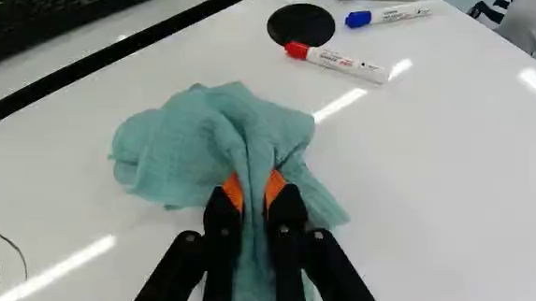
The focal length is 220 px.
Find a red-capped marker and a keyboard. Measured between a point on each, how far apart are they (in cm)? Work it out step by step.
Red-capped marker: pixel (344, 63), depth ≈ 24.9 cm
Keyboard: pixel (60, 2), depth ≈ 30.3 cm
Offset in the image plane ≈ 38.6 cm
Depth offset = 30.3 - 24.9 = 5.4 cm
Straight-line distance = sqrt(offset in the image plane^2 + depth offset^2) = sqrt(38.6^2 + 5.4^2) = 39.0 cm
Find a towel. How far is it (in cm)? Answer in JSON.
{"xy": [185, 137], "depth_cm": 17.9}
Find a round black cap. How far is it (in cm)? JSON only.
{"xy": [301, 24], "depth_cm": 29.7}
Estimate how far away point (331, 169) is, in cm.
21.2
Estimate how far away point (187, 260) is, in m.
0.113
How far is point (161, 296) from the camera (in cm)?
9.3
